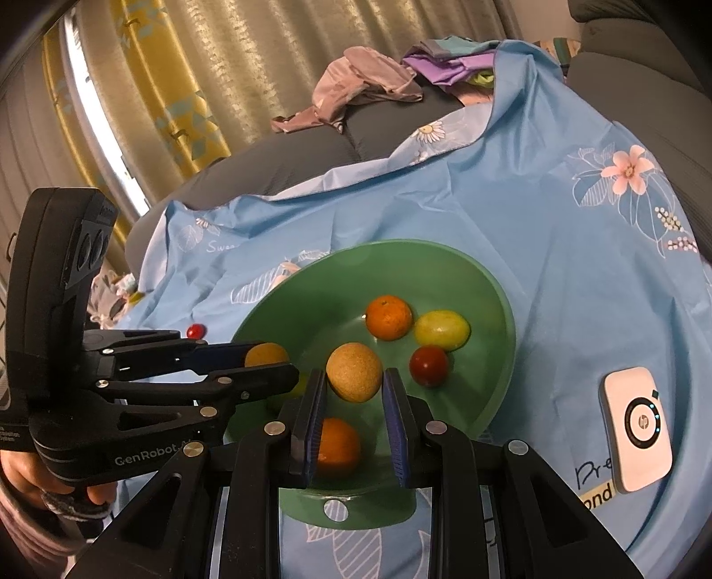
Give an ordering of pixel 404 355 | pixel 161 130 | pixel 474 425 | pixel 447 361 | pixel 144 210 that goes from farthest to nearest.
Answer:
1. pixel 144 210
2. pixel 161 130
3. pixel 404 355
4. pixel 447 361
5. pixel 474 425

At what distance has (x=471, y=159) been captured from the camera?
0.419m

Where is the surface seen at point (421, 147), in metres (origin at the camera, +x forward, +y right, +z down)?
(0.466, 0.133, -0.312)

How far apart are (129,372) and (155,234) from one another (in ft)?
2.161

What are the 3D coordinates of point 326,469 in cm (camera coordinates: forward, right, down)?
(15.3, -1.8, 10.4)

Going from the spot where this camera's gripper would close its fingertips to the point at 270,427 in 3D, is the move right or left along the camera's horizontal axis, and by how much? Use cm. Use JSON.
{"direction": "left", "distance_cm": 2.7}

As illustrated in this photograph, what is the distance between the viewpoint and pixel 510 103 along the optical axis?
35.2cm

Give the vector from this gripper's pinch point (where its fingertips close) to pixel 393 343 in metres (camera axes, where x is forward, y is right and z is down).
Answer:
(0.118, 0.034, -0.002)

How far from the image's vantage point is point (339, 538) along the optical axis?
0.446ft

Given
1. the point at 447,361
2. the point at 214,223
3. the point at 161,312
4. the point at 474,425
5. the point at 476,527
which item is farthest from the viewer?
the point at 214,223

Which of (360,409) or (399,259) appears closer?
(360,409)

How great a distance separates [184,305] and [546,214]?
1.972 feet

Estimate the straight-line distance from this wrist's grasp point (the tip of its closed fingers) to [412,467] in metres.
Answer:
0.065

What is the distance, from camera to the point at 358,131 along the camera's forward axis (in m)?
0.521

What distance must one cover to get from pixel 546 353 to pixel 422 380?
0.110 meters

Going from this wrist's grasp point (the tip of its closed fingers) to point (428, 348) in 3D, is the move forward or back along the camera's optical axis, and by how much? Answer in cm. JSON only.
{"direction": "forward", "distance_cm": 6.9}

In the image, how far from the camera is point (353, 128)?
0.522 meters

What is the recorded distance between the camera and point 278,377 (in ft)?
0.468

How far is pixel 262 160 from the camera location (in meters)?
0.554

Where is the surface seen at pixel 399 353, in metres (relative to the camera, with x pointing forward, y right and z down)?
(0.237, 0.040, 0.042)

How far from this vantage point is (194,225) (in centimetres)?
58.8

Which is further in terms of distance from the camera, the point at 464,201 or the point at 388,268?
the point at 464,201

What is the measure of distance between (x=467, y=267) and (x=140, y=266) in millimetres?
865

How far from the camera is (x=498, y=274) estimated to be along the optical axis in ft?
0.865

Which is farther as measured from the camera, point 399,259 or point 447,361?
point 399,259

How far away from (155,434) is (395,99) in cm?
66.2

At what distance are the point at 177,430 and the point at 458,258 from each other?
197 millimetres
